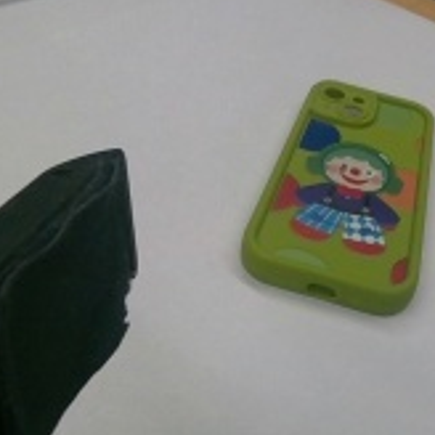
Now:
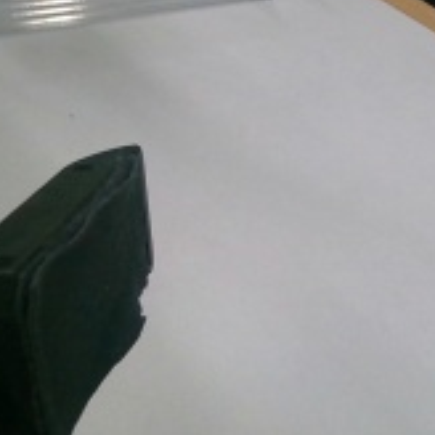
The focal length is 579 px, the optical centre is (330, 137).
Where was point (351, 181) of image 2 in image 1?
[251, 112]
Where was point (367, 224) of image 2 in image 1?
[268, 144]
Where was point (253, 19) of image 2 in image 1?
out of view
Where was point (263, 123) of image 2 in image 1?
[165, 74]
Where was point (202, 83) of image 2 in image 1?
[103, 48]
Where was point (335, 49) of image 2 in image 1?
[229, 2]
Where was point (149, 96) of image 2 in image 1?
[53, 67]
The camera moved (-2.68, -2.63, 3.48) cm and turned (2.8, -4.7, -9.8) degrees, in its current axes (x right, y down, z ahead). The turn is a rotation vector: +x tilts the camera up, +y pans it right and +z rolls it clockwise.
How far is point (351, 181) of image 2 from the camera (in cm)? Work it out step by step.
In image 1: (251, 112)
Lens distortion: small
Corrected for the turn = (251, 112) rotated by (-2.8, 4.7, 9.8) degrees = (302, 131)
Shift in y = 131 − 181 = -50 px
Pixels from centre = 131 − 137 = -6 px
Depth = (focal length × move down − pixels from centre × move ahead) / shift = (579 × (-2.63) − (-6) × 3.48) / (-50) = (-1522.77 − (-20.88)) / (-50) = -1501.89 / (-50) = 30.0 cm
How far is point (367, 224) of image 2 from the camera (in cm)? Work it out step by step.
In image 1: (268, 144)
Lens distortion: small
Corrected for the turn = (268, 144) rotated by (-2.8, 4.7, 9.8) degrees = (313, 166)
Shift in y = 166 − 224 = -58 px
Pixels from centre = 166 − 137 = 29 px
Depth = (focal length × move down − pixels from centre × move ahead) / shift = (579 × (-2.63) − 29 × 3.48) / (-58) = (-1522.77 − 100.92) / (-58) = -1623.69 / (-58) = 28.0 cm
